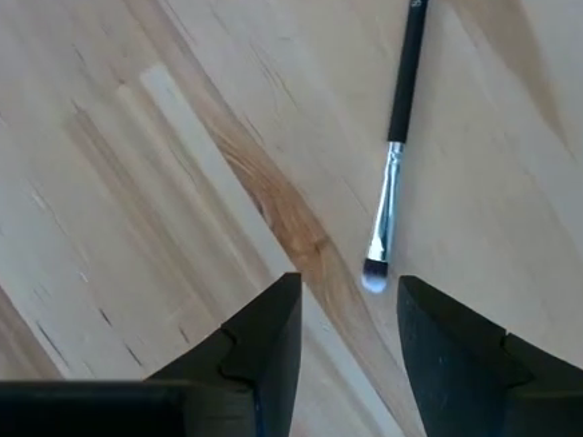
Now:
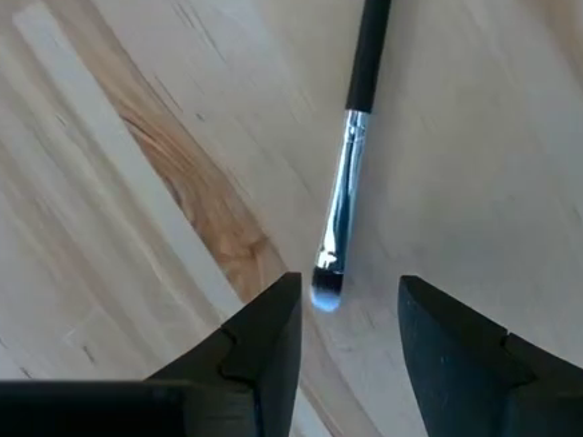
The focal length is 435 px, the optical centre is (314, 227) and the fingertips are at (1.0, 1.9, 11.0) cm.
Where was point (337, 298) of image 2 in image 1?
[384, 281]
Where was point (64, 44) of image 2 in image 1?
[177, 94]
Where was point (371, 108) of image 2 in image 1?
[405, 141]
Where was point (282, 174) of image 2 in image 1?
[341, 189]
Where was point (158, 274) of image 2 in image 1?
[243, 268]
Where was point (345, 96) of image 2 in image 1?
[387, 133]
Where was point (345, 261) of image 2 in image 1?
[389, 253]
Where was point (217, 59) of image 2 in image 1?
[292, 106]
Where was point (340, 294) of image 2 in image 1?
[386, 279]
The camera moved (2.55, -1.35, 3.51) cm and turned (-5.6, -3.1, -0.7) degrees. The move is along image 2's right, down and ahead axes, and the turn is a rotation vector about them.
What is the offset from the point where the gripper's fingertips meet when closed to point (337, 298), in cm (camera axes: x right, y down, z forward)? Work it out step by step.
Same point in image 1: (384, 281)
Lens distortion: small
With the camera's turn undone = (384, 281) rotated by (5.6, 3.1, 0.7) degrees = (407, 240)
Shift in x = 407 - 337 = 70 px
Pixels from centre = 407 - 314 = 93 px
Depth = (focal length × move right - pixels from centre × move ahead) / shift = (435 × 2.55 - 93 × 3.51) / 70 = (1109.25 - 326.43) / 70 = 782.82 / 70 = 11.2 cm
Right of the camera = (x - centre x) × depth / focal length = (337 - 314) × 11.2 / 435 = 0.6 cm
Down from the camera = (y - centre y) × depth / focal length = (298 - 227) × 11.2 / 435 = 1.8 cm
Offset = (right, down, depth) - fingertips = (0.6, 1.8, 11.2) - (1.0, 1.9, 11.0) = (-0.4, -0.1, 0.2) cm
If I closed now, would that point be between the fingertips? yes
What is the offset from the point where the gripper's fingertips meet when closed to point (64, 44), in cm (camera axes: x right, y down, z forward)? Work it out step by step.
Same point in image 1: (177, 94)
Lens distortion: small
With the camera's turn undone = (177, 94) rotated by (5.6, 3.1, 0.7) degrees = (200, 47)
Shift in x = 200 - 64 = 136 px
Pixels from centre = 200 - 314 = -114 px
Depth = (focal length × move right - pixels from centre × move ahead) / shift = (435 × 2.55 - (-114) × 3.51) / 136 = (1109.25 - (-400.14)) / 136 = 1509.39 / 136 = 11.1 cm
Right of the camera = (x - centre x) × depth / focal length = (64 - 314) × 11.1 / 435 = -6.4 cm
Down from the camera = (y - centre y) × depth / focal length = (44 - 227) × 11.1 / 435 = -4.7 cm
Offset = (right, down, depth) - fingertips = (-6.4, -4.7, 11.1) - (1.0, 1.9, 11.0) = (-7.4, -6.6, 0.1) cm
If I closed now, would that point be between the fingertips? no
